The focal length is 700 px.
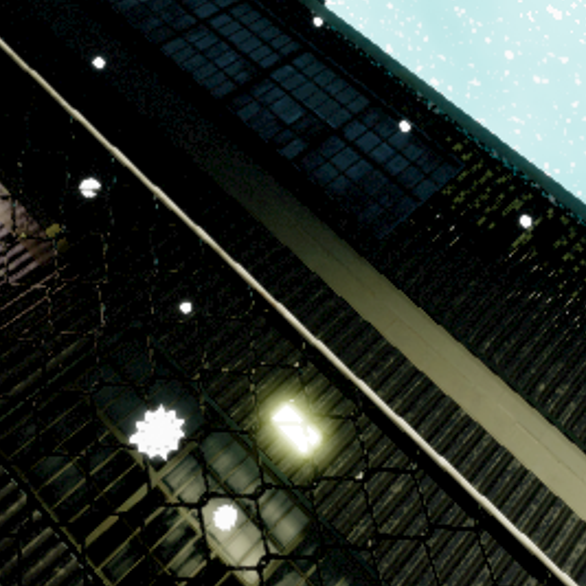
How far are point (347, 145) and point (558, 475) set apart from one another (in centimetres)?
424

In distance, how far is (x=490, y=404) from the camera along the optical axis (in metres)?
6.65

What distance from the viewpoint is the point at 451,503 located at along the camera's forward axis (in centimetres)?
630

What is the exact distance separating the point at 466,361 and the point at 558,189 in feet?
7.62

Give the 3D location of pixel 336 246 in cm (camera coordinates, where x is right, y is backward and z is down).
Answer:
(49, -743, -50)

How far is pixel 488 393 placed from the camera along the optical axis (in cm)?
669

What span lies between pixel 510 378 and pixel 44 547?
410cm

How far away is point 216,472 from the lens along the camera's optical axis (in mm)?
6666

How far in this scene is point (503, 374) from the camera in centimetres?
672

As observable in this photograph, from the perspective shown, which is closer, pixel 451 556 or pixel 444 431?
pixel 451 556

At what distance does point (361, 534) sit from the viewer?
6244 mm

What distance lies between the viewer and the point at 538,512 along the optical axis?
623cm

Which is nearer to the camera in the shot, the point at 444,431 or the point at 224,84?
the point at 444,431

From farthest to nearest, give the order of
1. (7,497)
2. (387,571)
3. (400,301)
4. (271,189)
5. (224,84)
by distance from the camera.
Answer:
(224,84), (271,189), (400,301), (7,497), (387,571)

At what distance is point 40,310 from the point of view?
723 cm

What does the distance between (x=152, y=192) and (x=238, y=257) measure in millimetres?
5816

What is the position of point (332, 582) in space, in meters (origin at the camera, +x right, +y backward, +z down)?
(0.39, -6.24, 2.32)

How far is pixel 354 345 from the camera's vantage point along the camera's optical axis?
22.8 ft

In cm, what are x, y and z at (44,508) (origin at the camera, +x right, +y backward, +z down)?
(-191, -662, 168)

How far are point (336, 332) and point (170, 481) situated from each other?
74.4 inches

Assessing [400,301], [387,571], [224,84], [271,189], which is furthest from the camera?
[224,84]

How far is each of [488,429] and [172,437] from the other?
5708 millimetres
